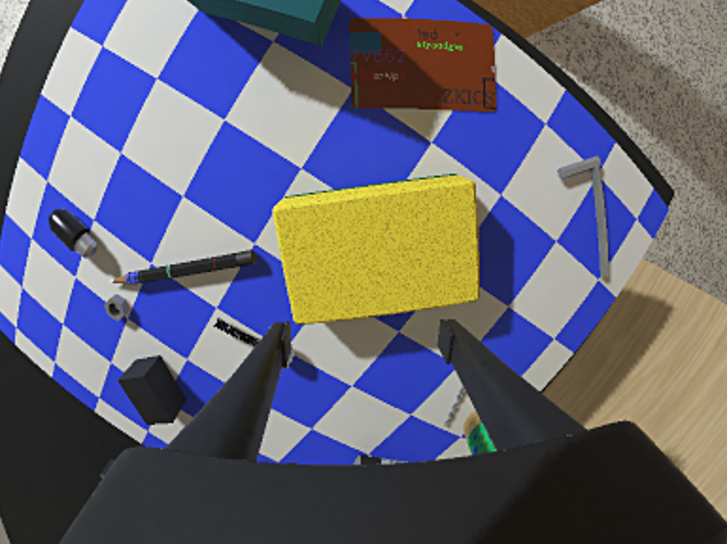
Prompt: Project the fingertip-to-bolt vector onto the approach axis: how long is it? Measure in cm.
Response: 8.9 cm

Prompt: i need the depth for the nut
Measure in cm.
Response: 23.8 cm

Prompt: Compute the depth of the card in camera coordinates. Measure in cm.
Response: 19.3 cm

